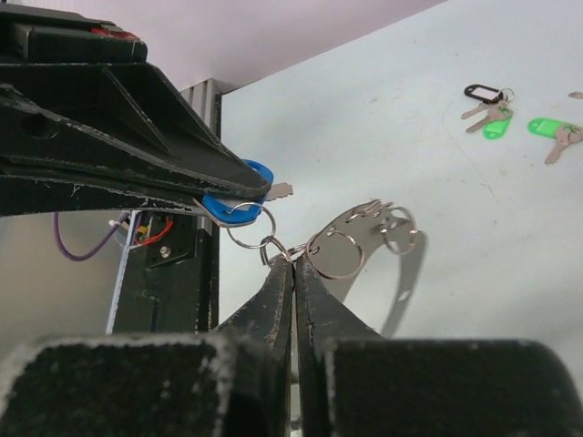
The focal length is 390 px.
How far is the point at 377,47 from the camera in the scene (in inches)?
23.84

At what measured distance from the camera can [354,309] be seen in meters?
0.373

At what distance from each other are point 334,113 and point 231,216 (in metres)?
0.437

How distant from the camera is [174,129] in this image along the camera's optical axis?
0.540 ft

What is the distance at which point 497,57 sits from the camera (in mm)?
492

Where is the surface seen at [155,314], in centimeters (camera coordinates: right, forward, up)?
(-15.9, 45.9, -11.2)

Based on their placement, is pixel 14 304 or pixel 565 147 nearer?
pixel 565 147

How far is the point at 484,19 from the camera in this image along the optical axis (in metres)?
0.547

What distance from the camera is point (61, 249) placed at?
59.4 cm

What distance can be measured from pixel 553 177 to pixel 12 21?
42.2 cm

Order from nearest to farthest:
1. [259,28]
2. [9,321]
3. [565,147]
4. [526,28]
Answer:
[565,147], [526,28], [9,321], [259,28]

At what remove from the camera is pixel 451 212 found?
0.393 metres

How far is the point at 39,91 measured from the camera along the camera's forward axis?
0.134m

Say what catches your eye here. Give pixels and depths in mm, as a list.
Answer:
- blue-headed key (234, 208): 151 mm

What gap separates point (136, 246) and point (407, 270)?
367mm

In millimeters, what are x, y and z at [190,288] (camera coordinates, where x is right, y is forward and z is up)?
(-118, 461, -82)

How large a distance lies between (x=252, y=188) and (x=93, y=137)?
0.185 ft

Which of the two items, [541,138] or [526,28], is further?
[526,28]
